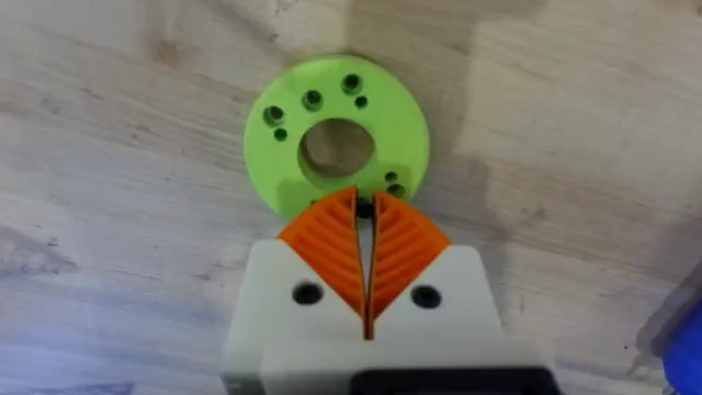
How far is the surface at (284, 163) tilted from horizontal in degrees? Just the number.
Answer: 2
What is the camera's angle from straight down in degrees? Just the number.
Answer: 26
